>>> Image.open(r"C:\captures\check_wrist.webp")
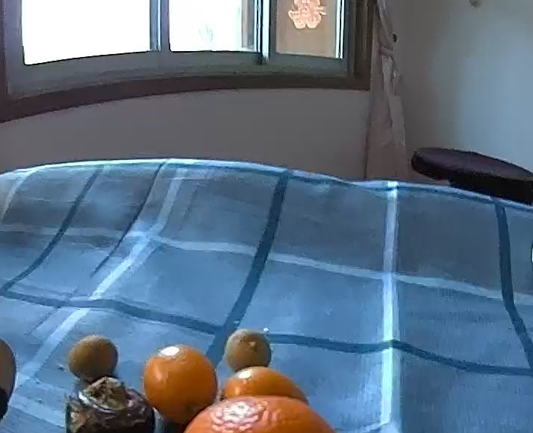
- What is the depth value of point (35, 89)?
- 1.193 m
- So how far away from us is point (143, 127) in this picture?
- 1.470 m
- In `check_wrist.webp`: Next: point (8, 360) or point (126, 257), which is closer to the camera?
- point (8, 360)
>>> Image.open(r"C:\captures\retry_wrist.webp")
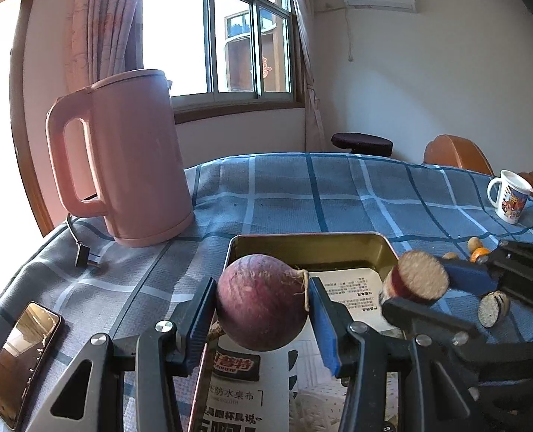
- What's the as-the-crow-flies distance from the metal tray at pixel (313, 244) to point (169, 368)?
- 0.178 m
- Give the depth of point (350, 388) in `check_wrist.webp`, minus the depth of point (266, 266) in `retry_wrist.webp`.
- 0.119 m
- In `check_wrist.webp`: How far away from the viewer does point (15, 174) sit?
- 0.507 m
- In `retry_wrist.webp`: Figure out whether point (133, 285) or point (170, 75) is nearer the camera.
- point (133, 285)
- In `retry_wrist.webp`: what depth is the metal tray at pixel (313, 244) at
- 0.217 m
